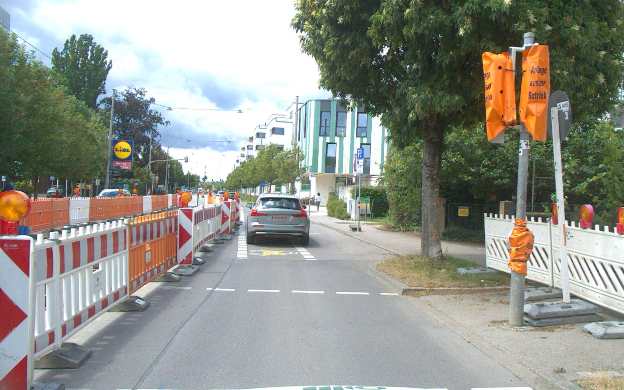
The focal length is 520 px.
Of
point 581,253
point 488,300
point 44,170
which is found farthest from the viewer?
point 44,170

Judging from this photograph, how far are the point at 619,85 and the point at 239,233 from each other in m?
13.7

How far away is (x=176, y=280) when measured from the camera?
886 centimetres

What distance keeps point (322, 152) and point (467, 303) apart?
5118 centimetres

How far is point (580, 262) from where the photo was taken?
281 inches

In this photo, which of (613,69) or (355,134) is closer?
(613,69)

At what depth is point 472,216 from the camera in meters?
21.4

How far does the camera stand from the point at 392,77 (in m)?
9.77

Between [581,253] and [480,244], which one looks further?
[480,244]

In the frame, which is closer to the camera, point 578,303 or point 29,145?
point 578,303

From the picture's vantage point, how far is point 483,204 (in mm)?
22680

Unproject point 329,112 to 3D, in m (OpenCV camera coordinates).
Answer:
(1.38, -8.42, 58.43)

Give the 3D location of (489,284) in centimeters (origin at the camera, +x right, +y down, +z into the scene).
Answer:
(284, 146, 866)

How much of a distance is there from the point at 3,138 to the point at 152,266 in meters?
21.6

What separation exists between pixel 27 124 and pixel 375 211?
19499 millimetres

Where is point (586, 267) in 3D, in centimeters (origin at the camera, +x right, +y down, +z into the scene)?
(362, 97, 705)

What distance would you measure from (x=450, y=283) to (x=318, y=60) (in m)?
4.39

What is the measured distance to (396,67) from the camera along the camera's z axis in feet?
31.9

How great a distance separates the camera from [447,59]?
7.57 metres

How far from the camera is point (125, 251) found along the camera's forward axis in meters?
6.60

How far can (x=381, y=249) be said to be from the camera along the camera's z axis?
1507 centimetres

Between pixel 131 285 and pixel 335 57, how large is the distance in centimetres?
490

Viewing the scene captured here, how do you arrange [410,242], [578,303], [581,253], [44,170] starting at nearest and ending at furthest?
[578,303]
[581,253]
[410,242]
[44,170]
